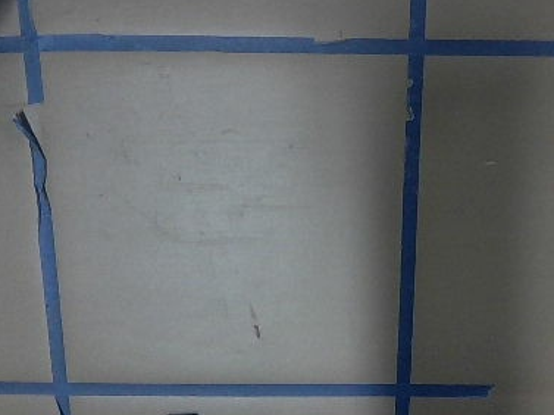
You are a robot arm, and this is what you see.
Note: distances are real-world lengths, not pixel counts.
the spot at (x=75, y=336) to the spot at (x=93, y=236) dist	74mm
direct distance the spot at (x=175, y=153)–the spot at (x=135, y=41)	73mm
the spot at (x=62, y=168) ↔ the spot at (x=112, y=94) distance	59mm
the spot at (x=422, y=267) camera depth	454mm
depth of the spot at (x=75, y=336)	488mm
the spot at (x=93, y=236) z distance from camera	467mm
